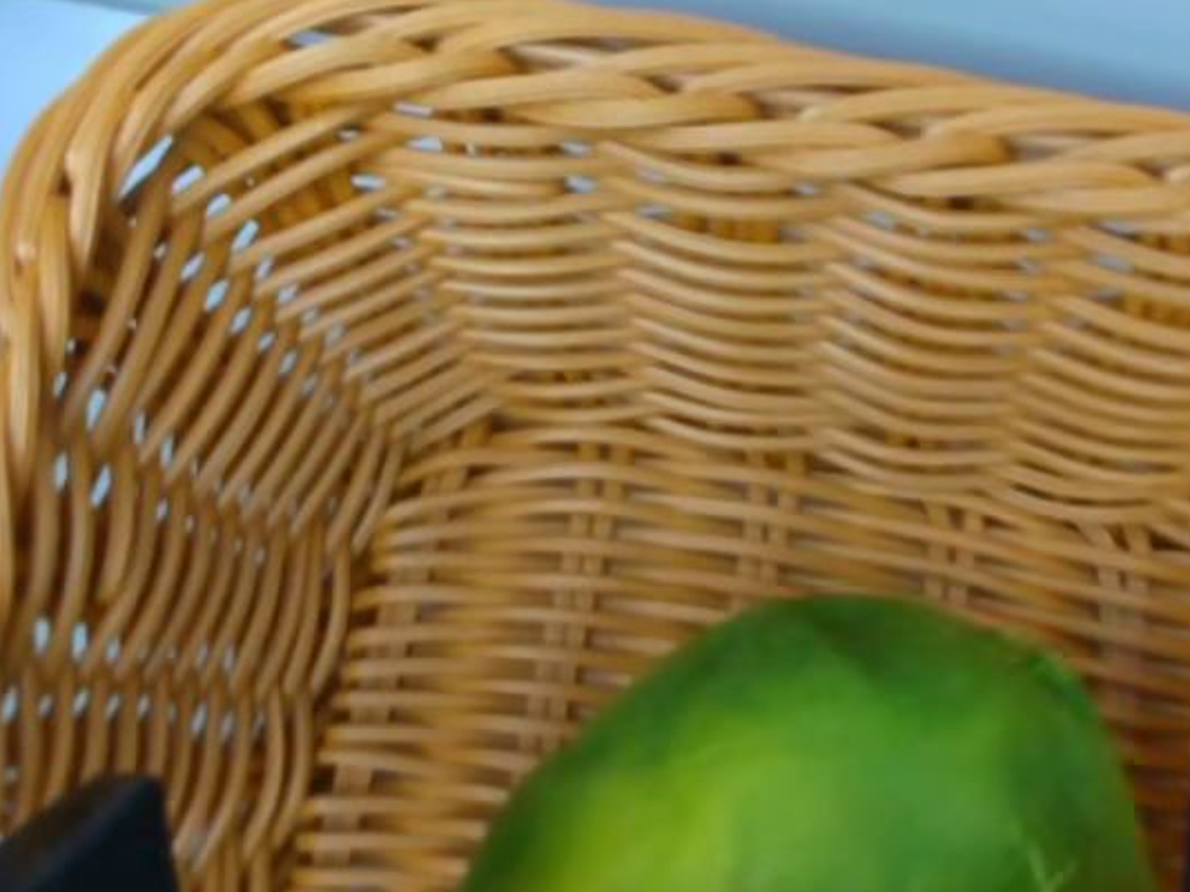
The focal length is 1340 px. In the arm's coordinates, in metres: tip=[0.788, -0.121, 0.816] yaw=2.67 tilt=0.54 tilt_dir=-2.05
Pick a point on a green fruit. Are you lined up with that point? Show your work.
Green fruit: at (814, 817)
Going straight down, the gripper lands at: (682, 828)
Offset right in the image ≈ 0.012 m
Offset up in the image ≈ 0.001 m
Image right, in the arm's axes = (cos(yaw), sin(yaw)) = (cos(2.67), sin(2.67)) = (-0.891, 0.454)
Image up, in the arm's axes = (-sin(yaw), cos(yaw)) = (-0.454, -0.891)
Move = offset right × image right + offset up × image up = 0.012 × (-0.891, 0.454) + 0.001 × (-0.454, -0.891) = (-0.011, 0.005) m
Goal = tip + move = (0.788, -0.121) + (-0.011, 0.005) = (0.777, -0.116) m
Length of the move = √((-0.011)² + 0.005²) = 0.012 m
Lined up (within 0.02 m)? 0.012 < 0.02, so yes
